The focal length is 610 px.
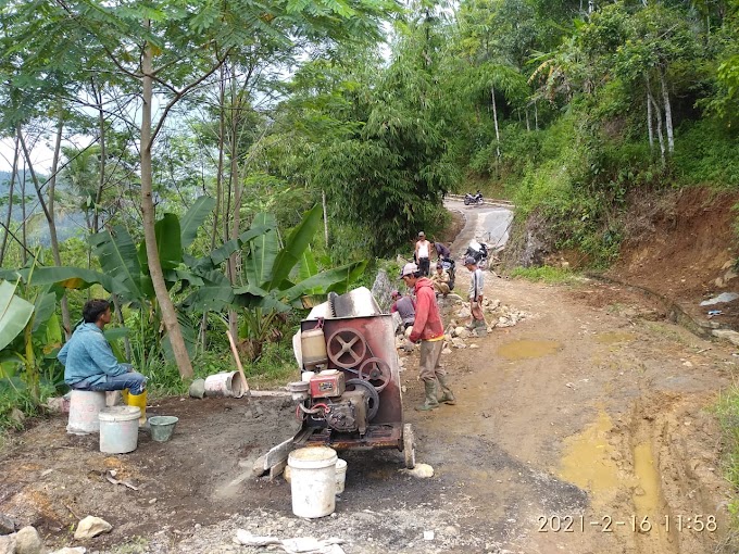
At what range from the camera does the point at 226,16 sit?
5645 millimetres

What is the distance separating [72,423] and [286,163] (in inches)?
545

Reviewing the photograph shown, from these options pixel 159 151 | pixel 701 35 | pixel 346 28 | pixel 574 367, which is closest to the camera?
pixel 346 28

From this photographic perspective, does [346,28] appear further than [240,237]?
No

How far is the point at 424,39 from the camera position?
25734mm

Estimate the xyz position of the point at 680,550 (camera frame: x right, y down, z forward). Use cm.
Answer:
(221, 194, 435)

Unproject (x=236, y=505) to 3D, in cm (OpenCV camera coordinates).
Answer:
(-103, 178, 476)

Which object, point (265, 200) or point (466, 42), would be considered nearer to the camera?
point (265, 200)

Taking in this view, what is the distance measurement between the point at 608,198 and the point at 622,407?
11325 millimetres

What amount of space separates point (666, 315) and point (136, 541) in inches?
430

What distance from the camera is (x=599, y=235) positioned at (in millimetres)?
16844

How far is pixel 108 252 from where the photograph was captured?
825 centimetres

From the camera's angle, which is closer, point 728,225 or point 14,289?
point 14,289

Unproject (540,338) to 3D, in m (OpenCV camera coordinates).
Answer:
(2.99, 1.07, 10.72)

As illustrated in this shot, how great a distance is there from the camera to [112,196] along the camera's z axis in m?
13.5

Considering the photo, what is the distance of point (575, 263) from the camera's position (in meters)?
17.0

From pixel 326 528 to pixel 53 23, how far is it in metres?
5.05

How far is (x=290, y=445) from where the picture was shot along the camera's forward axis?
17.1ft

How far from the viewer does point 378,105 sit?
17.2m

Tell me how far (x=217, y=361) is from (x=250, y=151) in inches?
177

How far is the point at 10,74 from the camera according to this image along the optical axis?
676 centimetres

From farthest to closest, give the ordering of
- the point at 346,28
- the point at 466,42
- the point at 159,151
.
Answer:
the point at 466,42 → the point at 159,151 → the point at 346,28

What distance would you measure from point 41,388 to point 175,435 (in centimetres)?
183
